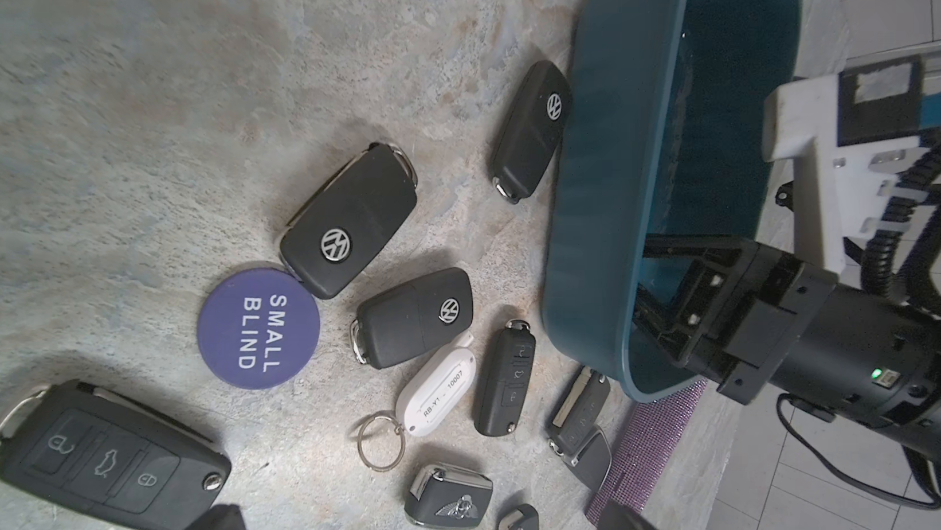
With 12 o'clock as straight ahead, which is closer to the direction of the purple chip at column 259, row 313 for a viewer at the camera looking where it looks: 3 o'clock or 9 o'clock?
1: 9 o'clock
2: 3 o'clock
1
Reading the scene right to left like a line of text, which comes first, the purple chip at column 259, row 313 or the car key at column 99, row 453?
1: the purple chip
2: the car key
1
